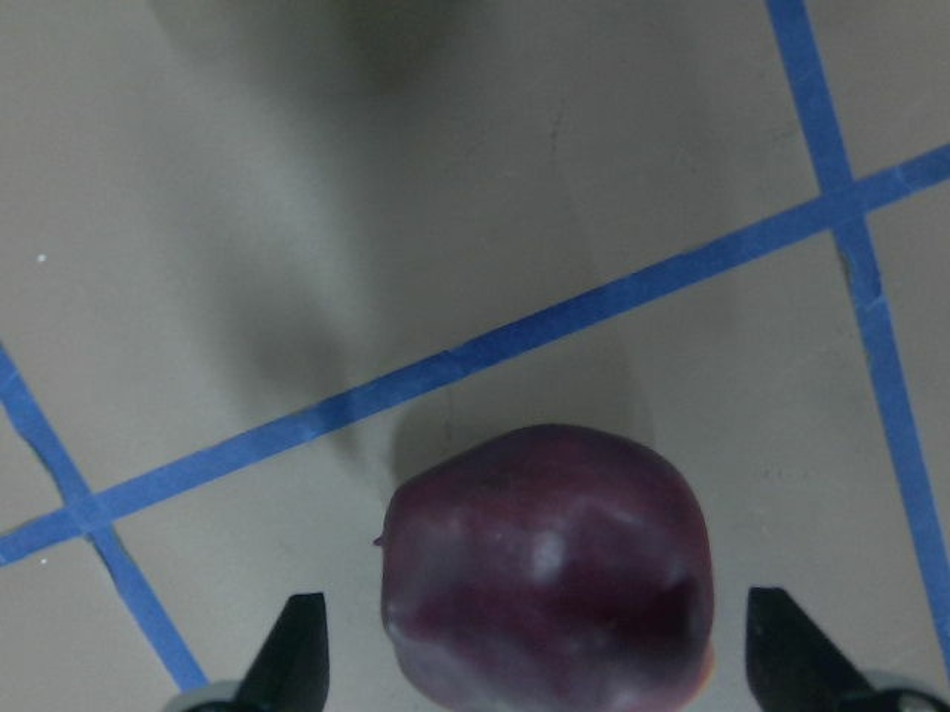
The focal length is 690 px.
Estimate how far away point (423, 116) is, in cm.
18.3
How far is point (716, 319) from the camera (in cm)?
20.2
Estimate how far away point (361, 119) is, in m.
0.18
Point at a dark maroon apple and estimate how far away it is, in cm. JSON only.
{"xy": [549, 570], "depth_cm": 15.2}
